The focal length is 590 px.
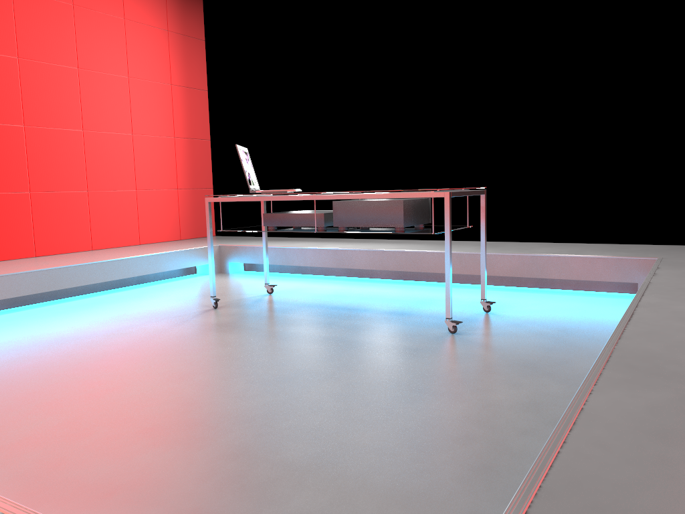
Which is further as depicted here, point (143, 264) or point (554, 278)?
point (143, 264)

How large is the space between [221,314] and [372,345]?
3.76 feet

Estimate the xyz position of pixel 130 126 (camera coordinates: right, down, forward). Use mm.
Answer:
(-1902, -1165, 5313)

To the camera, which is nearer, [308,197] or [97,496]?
[97,496]

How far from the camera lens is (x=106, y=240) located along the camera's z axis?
5136 millimetres

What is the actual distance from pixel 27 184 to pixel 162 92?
5.39 ft

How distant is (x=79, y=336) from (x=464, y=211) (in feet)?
10.0

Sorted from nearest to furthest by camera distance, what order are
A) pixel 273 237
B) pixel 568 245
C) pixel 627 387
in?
pixel 627 387 → pixel 568 245 → pixel 273 237

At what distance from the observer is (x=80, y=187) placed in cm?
491

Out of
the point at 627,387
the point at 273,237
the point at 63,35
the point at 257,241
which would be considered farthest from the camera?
the point at 273,237

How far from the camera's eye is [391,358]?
2.46 m

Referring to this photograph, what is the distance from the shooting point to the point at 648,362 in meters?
1.48

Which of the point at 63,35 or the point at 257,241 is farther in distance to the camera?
the point at 257,241

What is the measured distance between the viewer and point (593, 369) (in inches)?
56.2

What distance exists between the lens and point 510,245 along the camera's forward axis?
442 cm

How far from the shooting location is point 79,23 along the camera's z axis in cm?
486

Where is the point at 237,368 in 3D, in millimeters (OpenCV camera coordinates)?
(-420, 447, 2381)

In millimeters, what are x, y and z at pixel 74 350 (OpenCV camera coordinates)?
(-1237, 431, 2740)

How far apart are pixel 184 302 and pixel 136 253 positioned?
99 cm

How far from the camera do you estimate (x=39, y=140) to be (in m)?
4.59

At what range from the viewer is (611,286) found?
3765mm

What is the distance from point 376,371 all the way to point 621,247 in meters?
2.57

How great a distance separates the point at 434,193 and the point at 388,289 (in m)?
1.44
